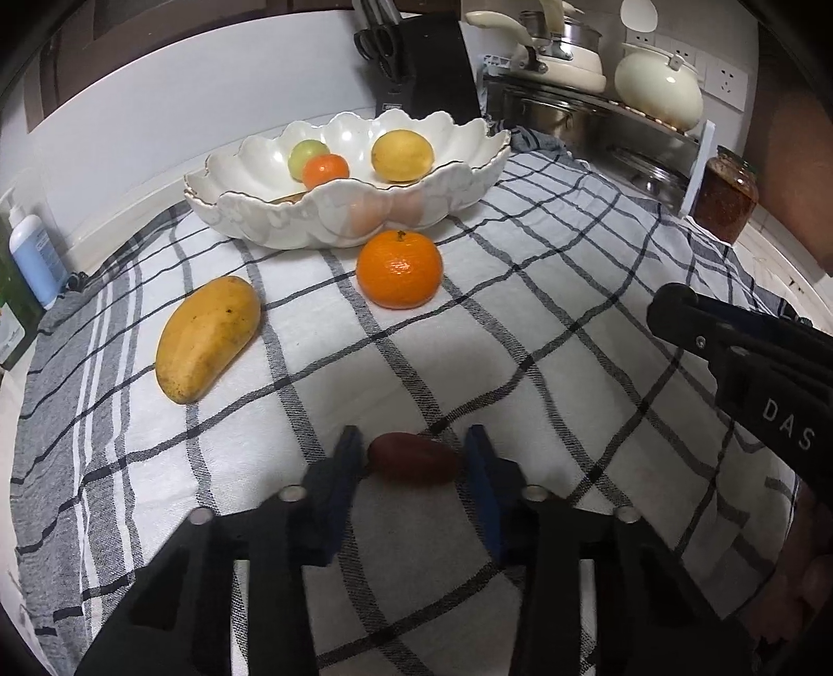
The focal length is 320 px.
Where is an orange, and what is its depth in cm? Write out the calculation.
Position in the image: (399, 269)
Edge pixels: (355, 269), (443, 269)
Size in pixels = 443 − 355 = 88 px
True size ≈ 4.6 cm
Distance from the camera = focal length × true size / size in pixels = 320 × 4.6 / 88 = 16.7 cm
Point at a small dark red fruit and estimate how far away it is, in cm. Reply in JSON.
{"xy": [411, 457], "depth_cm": 11.0}
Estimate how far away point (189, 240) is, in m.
0.253
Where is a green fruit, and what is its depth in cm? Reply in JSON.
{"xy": [306, 156], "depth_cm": 27.6}
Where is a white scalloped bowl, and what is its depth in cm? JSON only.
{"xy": [291, 218], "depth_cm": 15.8}
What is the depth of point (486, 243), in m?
0.226
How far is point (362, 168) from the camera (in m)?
0.313
